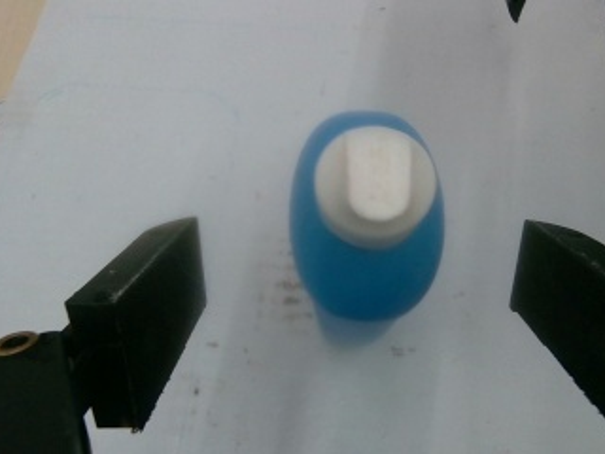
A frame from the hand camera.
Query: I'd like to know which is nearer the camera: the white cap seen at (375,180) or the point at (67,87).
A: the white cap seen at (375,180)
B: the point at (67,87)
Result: A
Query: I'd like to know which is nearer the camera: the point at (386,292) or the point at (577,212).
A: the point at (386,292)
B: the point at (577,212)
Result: A
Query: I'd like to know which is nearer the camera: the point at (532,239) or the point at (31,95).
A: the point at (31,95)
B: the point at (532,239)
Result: B
